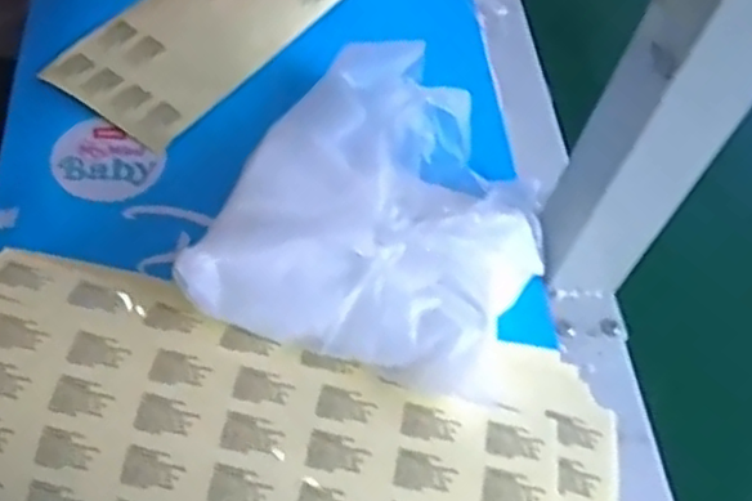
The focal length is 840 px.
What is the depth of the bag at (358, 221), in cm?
42.7
